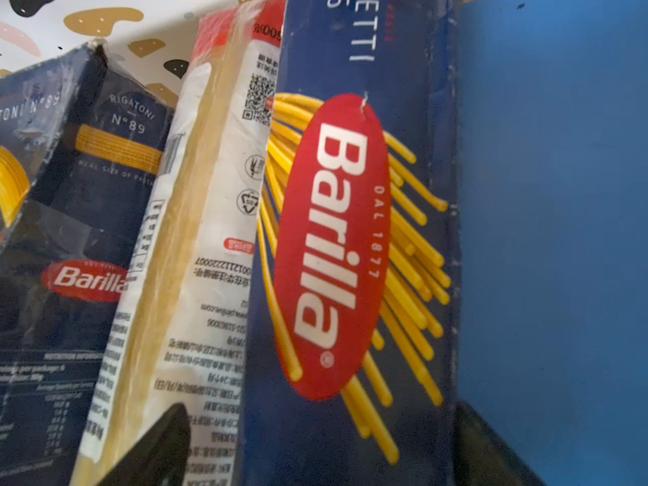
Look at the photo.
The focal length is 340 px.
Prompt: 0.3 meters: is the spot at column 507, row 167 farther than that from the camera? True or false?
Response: false

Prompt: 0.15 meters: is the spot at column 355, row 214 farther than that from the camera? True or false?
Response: false

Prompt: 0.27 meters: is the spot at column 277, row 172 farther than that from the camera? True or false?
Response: false

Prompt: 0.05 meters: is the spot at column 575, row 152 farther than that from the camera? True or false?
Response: true

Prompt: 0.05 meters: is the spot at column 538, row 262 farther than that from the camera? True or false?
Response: true

